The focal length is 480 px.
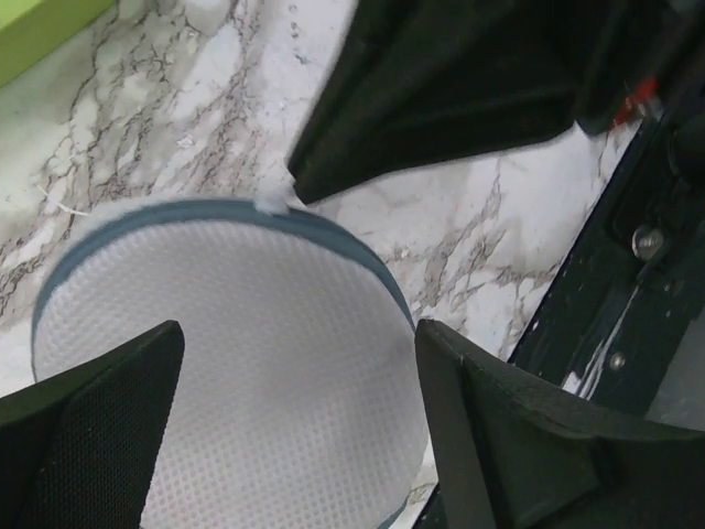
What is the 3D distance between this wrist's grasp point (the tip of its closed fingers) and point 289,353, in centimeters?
2.5

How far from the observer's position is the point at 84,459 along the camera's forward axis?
0.082 m

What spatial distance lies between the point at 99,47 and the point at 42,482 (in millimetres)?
302

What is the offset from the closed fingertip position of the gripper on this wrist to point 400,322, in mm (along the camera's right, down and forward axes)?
(33, -1, 15)

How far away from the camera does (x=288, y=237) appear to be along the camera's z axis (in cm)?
14.7

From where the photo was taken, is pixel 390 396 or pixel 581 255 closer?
pixel 390 396

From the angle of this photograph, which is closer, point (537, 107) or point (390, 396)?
point (537, 107)

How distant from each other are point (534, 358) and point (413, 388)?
0.227 m

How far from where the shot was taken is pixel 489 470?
8.9cm

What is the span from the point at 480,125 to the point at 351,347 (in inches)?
3.26

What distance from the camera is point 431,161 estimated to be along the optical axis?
144 millimetres

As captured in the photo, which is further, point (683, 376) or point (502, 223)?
point (683, 376)

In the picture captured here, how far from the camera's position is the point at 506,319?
362 mm

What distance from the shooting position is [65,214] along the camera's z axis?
28.0cm

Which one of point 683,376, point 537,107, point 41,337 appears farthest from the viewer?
point 683,376

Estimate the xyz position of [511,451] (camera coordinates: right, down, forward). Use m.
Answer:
(0.026, 0.031, 0.079)

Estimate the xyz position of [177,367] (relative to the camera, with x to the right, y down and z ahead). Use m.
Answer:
(-0.052, 0.031, 0.138)

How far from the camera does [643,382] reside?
0.390 metres

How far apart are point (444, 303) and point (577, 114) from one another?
0.757 feet

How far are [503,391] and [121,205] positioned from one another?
272 mm

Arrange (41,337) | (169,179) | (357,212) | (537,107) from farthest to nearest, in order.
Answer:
1. (357,212)
2. (169,179)
3. (41,337)
4. (537,107)

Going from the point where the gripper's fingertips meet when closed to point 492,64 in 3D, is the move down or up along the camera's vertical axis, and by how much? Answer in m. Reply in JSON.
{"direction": "up", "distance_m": 0.069}

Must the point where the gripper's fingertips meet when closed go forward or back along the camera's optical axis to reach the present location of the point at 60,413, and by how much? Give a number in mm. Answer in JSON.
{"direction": "back", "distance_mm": 73}

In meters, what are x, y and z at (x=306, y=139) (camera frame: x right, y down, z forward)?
(-0.013, -0.035, 0.135)

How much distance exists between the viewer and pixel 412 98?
4.56 inches

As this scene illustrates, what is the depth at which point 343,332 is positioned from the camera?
0.164 metres

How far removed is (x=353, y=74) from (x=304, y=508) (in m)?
0.161
